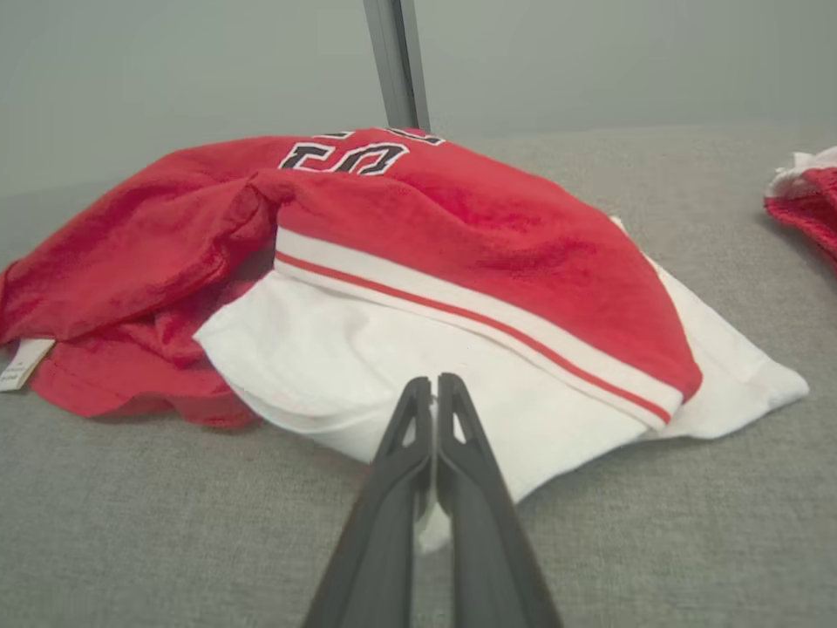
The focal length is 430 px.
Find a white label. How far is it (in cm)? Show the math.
Location: (31, 345)
Edges: (1, 391), (40, 338)
Apparent size = √((40 − 1)² + (391 − 338)²) = 66 px
Real size ≈ 3.2 cm
Depth = focal length × real size / apparent size = 430 × 3.2 / 66 = 20.8 cm
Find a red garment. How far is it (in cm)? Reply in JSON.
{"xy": [415, 225], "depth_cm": 16.3}
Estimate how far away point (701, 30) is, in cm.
52.2
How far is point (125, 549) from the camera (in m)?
0.155
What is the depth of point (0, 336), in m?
0.222
